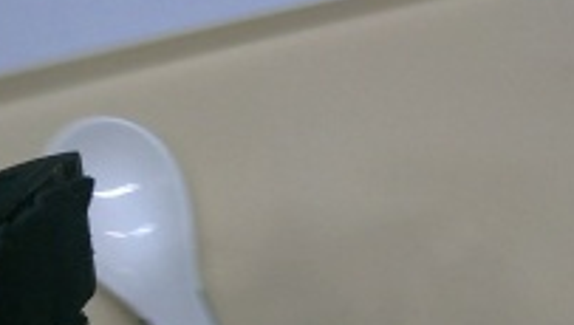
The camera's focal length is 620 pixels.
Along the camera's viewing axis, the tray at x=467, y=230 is 23.5 centimetres out.
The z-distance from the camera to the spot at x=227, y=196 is 23.1 centimetres.
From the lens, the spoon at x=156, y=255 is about 20.5 centimetres away.
